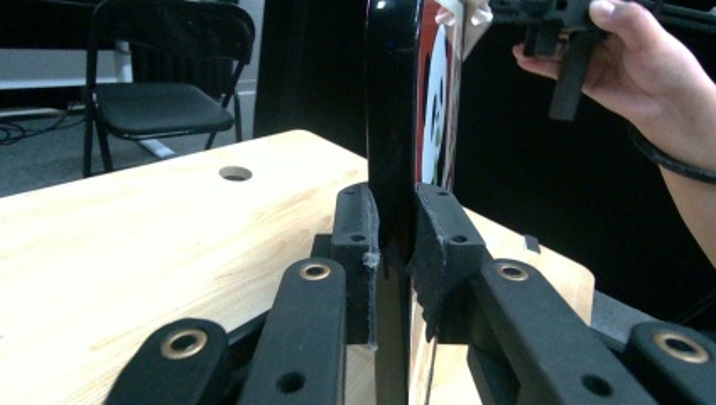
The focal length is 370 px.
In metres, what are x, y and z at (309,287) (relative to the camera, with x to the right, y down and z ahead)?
(-0.009, 0.016, 0.067)

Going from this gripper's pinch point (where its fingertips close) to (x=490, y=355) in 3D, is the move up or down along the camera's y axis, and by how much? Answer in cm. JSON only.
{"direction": "down", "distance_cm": 2.3}

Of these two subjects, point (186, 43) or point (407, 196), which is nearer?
point (407, 196)

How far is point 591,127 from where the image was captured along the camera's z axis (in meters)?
1.059

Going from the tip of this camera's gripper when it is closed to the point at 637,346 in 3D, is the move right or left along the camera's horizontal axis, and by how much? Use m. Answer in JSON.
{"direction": "right", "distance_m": 0.033}

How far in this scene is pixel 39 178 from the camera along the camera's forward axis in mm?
1367

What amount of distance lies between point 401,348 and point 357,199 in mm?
51

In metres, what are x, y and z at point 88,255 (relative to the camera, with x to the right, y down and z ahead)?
(-0.268, 0.052, 0.361)

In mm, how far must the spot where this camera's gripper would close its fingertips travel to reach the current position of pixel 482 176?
1215

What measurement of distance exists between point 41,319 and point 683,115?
56.5cm

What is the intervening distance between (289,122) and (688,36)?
127.5cm

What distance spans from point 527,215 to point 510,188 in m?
0.109

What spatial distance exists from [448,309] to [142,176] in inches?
20.68

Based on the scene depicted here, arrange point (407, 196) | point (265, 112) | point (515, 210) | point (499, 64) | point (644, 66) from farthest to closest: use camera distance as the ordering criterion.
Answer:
point (265, 112), point (515, 210), point (499, 64), point (644, 66), point (407, 196)

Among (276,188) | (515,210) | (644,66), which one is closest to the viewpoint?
(644,66)

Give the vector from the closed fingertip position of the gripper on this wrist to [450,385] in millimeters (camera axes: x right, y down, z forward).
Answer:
(72, 155, 211)

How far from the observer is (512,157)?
1189mm

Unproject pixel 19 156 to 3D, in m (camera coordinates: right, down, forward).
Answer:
(-1.351, -0.188, 1.452)

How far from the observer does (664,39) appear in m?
0.294

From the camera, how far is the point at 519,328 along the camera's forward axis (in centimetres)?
5.8

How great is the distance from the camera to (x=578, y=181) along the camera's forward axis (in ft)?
3.695

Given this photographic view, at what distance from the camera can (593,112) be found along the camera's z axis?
3.426 feet

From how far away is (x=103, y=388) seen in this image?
0.262 metres

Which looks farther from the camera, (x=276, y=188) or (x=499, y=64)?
(x=499, y=64)

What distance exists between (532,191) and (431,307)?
124.6 cm

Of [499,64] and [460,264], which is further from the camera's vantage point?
[499,64]

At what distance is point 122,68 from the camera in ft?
5.311
